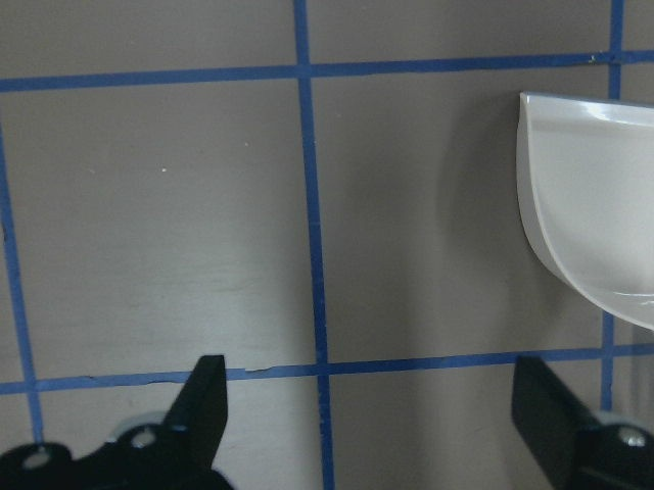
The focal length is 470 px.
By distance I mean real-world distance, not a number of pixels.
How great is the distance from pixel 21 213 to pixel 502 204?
377mm

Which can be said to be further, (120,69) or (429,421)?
(429,421)

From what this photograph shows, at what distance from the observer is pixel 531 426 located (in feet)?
0.407

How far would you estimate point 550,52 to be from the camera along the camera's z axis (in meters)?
0.375

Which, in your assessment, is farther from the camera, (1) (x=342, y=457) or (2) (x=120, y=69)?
(1) (x=342, y=457)

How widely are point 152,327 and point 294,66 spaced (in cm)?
23.2

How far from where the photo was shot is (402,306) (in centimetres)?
38.2

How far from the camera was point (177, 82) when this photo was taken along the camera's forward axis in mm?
362

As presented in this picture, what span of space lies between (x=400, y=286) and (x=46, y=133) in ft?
0.983

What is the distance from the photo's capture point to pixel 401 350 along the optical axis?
384 millimetres

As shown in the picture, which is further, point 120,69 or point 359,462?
point 359,462

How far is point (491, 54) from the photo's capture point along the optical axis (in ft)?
1.224

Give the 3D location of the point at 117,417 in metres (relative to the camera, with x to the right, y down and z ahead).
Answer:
(-0.172, 0.139, 0.379)

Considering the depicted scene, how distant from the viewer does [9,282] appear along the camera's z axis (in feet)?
1.202

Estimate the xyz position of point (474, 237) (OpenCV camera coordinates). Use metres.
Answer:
(0.115, -0.005, 0.381)

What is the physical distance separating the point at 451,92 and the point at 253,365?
0.882ft

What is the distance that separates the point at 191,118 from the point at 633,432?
0.345m

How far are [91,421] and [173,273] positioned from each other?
0.454ft

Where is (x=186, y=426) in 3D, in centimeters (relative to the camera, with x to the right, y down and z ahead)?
(-3.1, 3.9, 10.2)

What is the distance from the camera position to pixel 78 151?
0.363 metres

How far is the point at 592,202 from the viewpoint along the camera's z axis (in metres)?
0.381
